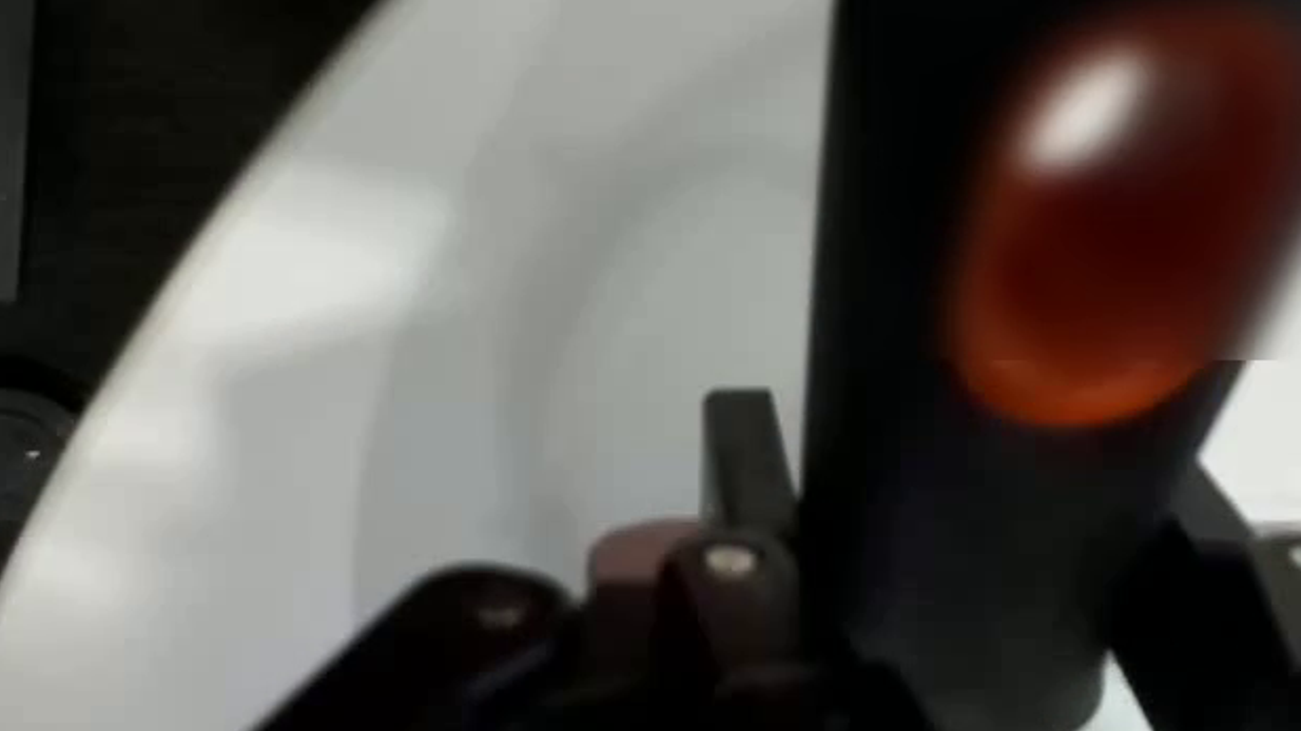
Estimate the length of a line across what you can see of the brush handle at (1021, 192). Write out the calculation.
Real size ~ 3.1 cm
Edges: (826, 100), (1268, 309)
Size in the image = sqrt((1268 - 826)**2 + (309 - 100)**2) = 489 px
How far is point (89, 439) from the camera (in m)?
0.251
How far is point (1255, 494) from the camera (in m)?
0.279
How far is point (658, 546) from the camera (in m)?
0.141
